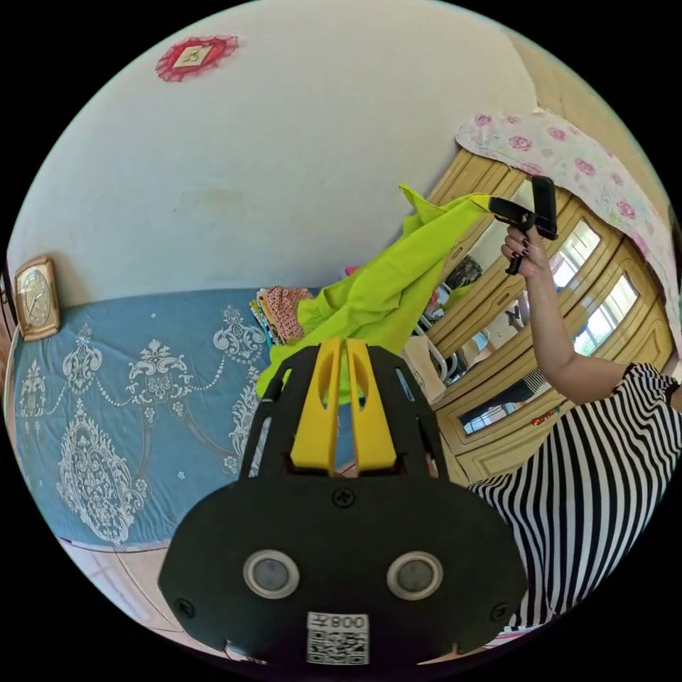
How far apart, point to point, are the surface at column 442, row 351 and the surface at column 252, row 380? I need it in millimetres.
Just about 1099 mm.
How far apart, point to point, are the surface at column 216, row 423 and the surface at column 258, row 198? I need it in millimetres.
Just about 943 mm.
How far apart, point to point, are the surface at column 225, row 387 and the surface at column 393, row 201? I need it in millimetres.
Just about 1364 mm.
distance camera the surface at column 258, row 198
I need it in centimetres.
Roughly 69.3 cm.
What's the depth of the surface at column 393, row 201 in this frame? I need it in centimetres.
It's 103.3 cm away.
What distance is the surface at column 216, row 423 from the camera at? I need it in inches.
Somewhere near 23.8 in.
